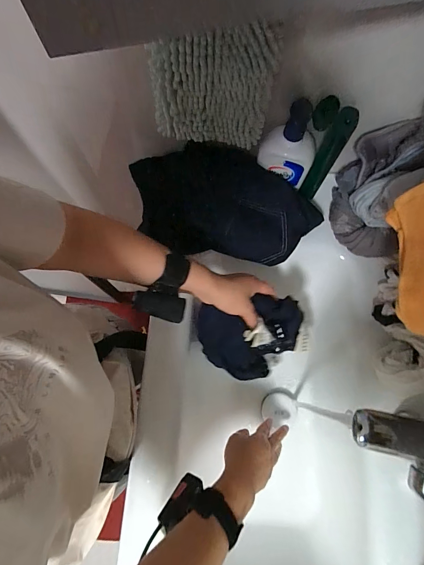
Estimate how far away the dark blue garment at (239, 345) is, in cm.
52.0
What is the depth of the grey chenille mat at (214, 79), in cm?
41.8
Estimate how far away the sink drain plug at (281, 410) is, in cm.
60.3
